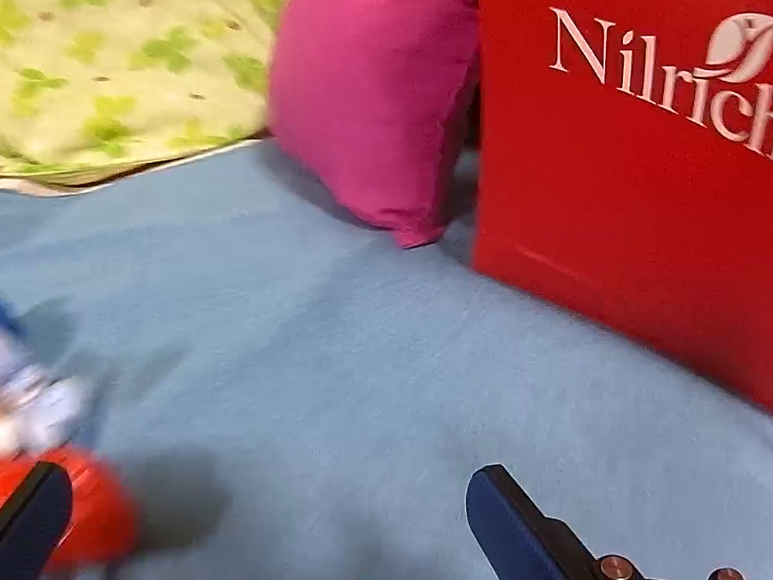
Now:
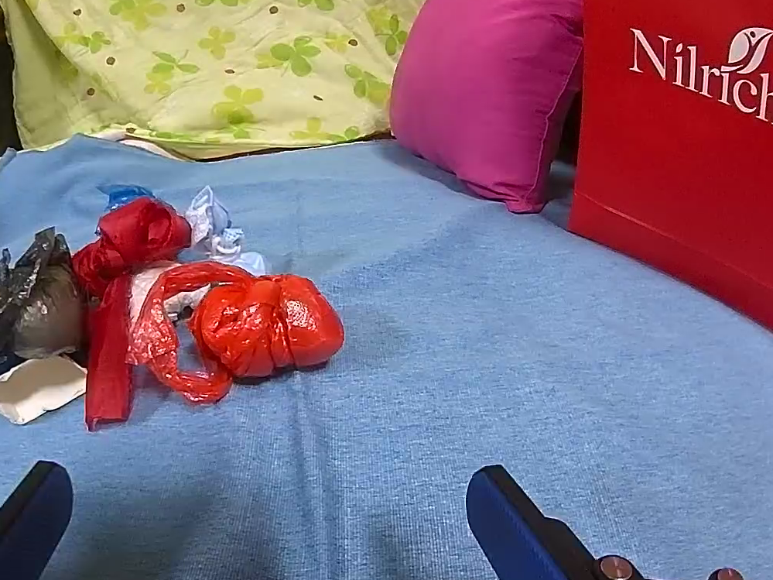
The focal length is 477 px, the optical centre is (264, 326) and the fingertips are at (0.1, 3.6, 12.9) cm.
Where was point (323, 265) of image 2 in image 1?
[150, 377]
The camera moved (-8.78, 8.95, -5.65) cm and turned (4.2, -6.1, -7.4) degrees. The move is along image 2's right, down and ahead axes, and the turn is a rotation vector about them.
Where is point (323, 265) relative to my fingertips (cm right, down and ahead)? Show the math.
Same point in image 1: (150, 377)
Lens distortion: small
Without the rotation = (150, 377) rotated by (-4.2, 6.1, 7.4) degrees = (194, 399)
Parallax in y = 399 - 265 = 134 px
Pixels from centre = 399 - 326 = 73 px
Depth = (focal length * move down - pixels from centre * move ahead) / parallax = (477 * 8.95 - 73 * (-5.65)) / 134 = (4269.15 - (-412.45)) / 134 = 4681.6 / 134 = 34.9 cm
Right of the camera = (x - centre x) * depth / focal length = (323 - 264) * 34.9 / 477 = 4.3 cm
Down from the camera = (y - centre y) * depth / focal length = (265 - 326) * 34.9 / 477 = -4.5 cm
From the fingertips = (right, down, depth) - fingertips = (4.3, -4.5, 34.9) - (0.1, 3.6, 12.9) = (4.2, -8.1, 22.0) cm
Would the fingertips close on that exact spot? no
